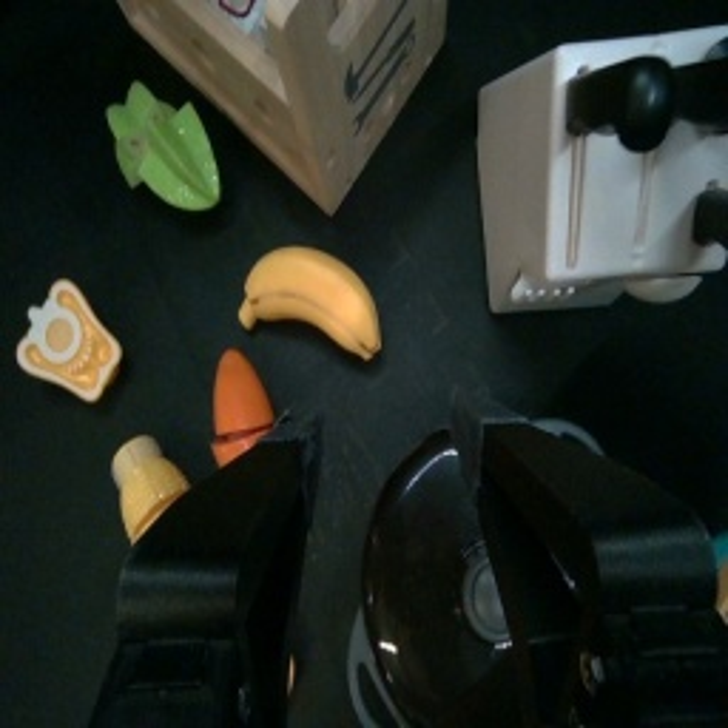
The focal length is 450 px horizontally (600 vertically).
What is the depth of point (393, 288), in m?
0.281
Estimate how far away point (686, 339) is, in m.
0.255
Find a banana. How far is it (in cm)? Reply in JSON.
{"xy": [314, 285], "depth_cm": 25.7}
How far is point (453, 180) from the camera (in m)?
0.288
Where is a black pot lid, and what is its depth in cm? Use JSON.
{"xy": [433, 612], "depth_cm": 18.7}
